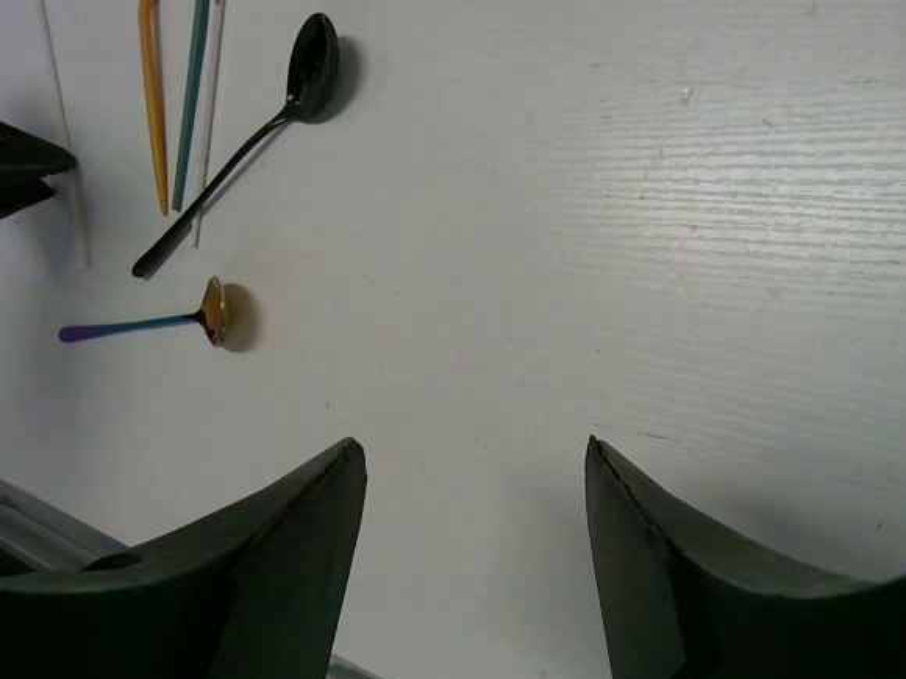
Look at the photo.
Q1. Which way is the black spoon from the fingertips, left or right, and how far? (Unit: meters) Round it.
A1. My estimate is 0.08 m to the left.

Q2. is the orange chopstick left of the jaws
Answer yes or no.
A2. yes

Q3. The black spoon — how far ahead of the fingertips along the approach axis? (Unit: meters) Round it.
A3. Still 0.22 m.

Q4. Project the fingertip-to-orange chopstick vector onto the approach axis: how long is it? (Unit: meters) Round it.
A4. 0.30 m in the pointing direction.

